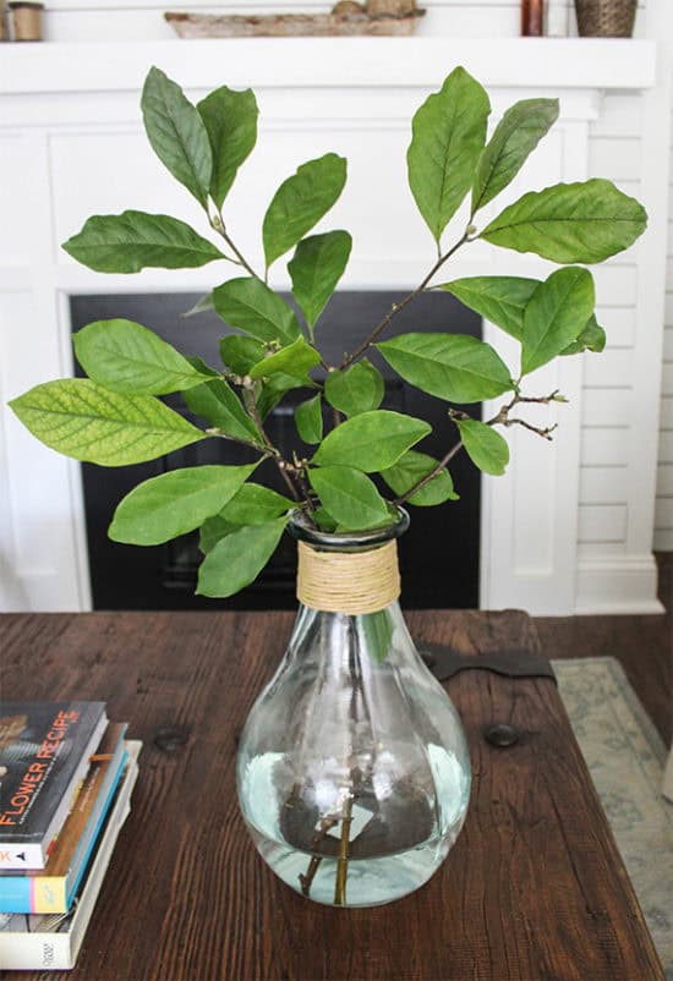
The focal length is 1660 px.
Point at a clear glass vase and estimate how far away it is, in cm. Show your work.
Pixel: (351, 755)
Endpoints: (348, 535), (359, 905)
Apparent size = √((359 − 348)² + (905 − 535)²) = 370 px
Physical size ≈ 31.7 cm
Distance = focal length × physical size / apparent size = 1660 × 31.7 / 370 = 142.2 cm
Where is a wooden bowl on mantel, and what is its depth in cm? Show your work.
Pixel: (289, 25)
Endpoints: (171, 25), (416, 25)
Apparent size = 416 − 171 = 245 px
Physical size ≈ 46.7 cm
Distance = focal length × physical size / apparent size = 1660 × 46.7 / 245 = 316.4 cm
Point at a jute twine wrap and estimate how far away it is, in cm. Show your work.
Pixel: (348, 579)
Endpoints: (297, 580), (399, 577)
Apparent size = √((399 − 297)² + (580 − 577)²) = 102 px
Physical size ≈ 8.4 cm
Distance = focal length × physical size / apparent size = 1660 × 8.4 / 102 = 136.7 cm
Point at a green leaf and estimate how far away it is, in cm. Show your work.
Pixel: (103, 422)
Endpoints: (10, 405), (203, 437)
Apparent size = √((203 − 10)² + (437 − 405)²) = 196 px
Physical size ≈ 14.3 cm
Distance = focal length × physical size / apparent size = 1660 × 14.3 / 196 = 121.1 cm
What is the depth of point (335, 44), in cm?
312.9
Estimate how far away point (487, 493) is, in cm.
347.3
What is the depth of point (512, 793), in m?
1.625
